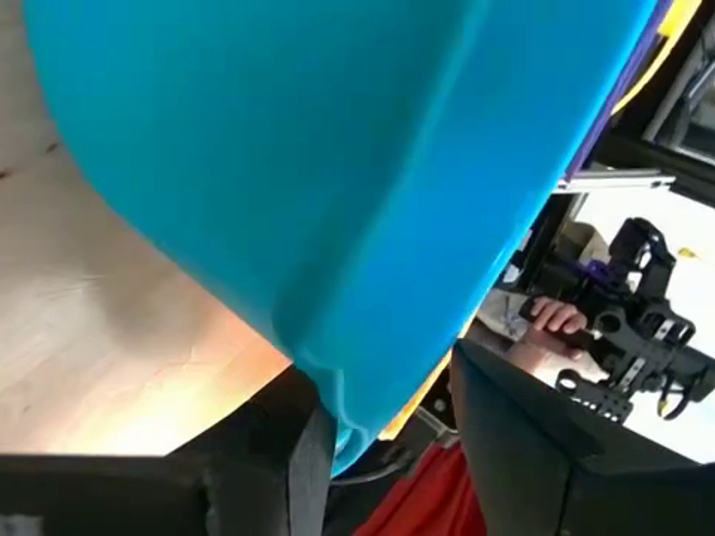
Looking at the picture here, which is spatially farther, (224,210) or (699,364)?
(699,364)

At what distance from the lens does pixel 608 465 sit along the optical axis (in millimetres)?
56

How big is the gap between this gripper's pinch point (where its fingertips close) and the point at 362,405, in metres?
0.034

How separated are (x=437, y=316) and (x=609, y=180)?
60.8cm

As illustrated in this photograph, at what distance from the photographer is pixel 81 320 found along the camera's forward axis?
0.086 meters

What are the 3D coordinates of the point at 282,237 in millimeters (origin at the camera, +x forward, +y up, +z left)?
(62, 4, 10)

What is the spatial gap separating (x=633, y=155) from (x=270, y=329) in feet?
2.171

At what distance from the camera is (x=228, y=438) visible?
0.062 metres

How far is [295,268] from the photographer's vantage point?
0.064 metres

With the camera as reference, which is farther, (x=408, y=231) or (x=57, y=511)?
(x=408, y=231)

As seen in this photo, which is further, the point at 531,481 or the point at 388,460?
the point at 388,460

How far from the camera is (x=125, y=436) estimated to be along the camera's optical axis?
11.7 centimetres

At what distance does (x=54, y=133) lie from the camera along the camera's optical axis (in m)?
0.066

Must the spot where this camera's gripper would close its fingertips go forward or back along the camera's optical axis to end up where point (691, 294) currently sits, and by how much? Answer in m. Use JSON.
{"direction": "forward", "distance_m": 2.860}

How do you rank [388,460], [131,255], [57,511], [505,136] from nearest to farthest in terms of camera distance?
[57,511], [505,136], [131,255], [388,460]

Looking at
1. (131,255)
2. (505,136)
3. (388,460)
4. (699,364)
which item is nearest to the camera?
(505,136)

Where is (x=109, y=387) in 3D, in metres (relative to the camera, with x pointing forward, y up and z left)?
(0.102, -0.026, 0.054)

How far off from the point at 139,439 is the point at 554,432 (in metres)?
0.103

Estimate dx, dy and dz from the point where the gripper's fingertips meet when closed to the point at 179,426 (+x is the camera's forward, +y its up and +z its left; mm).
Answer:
(26, -25, 59)

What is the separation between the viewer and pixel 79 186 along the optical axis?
7.3cm

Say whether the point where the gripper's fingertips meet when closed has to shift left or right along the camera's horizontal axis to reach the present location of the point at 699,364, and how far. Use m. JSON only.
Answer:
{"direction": "right", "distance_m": 0.448}

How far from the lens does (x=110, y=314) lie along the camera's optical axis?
92 millimetres

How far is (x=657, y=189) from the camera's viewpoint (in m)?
0.604

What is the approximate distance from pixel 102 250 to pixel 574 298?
804 mm

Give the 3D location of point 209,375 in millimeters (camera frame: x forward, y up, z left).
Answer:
(136, -31, 42)

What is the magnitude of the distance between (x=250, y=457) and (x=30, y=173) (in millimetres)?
49
